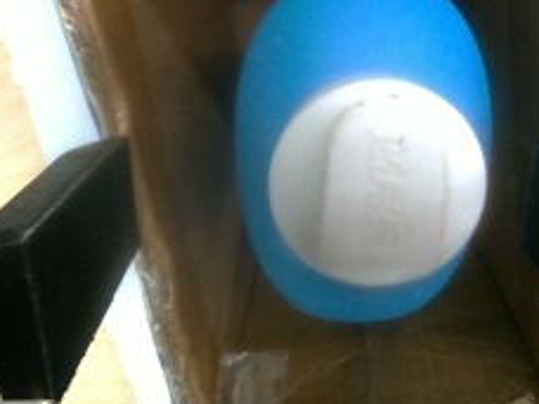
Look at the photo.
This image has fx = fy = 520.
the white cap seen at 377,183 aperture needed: 3.2 centimeters
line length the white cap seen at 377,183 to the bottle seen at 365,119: 0.9 centimeters
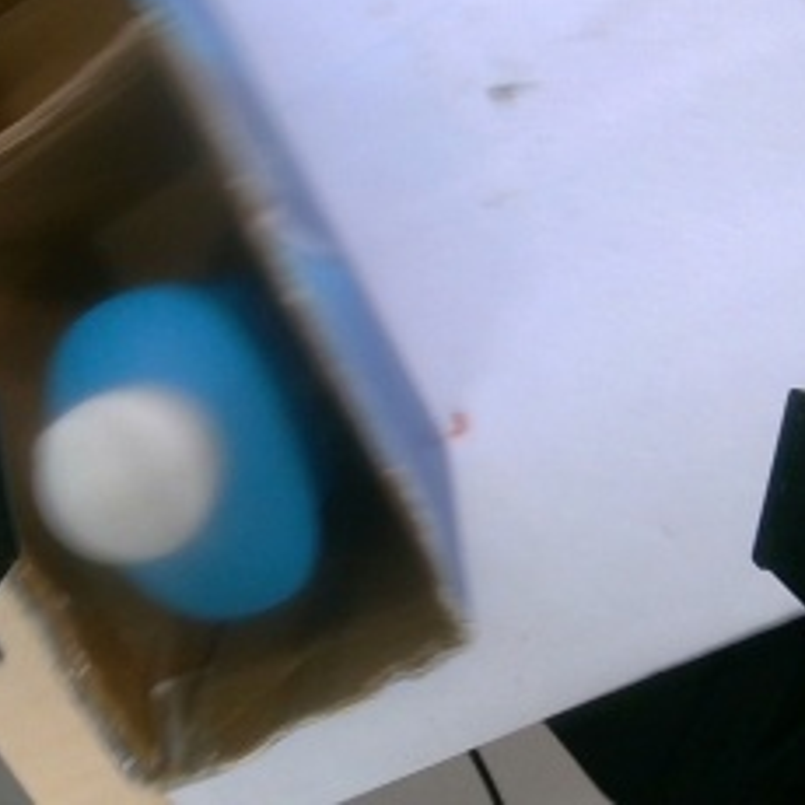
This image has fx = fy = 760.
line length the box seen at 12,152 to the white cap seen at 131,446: 7.2 centimeters
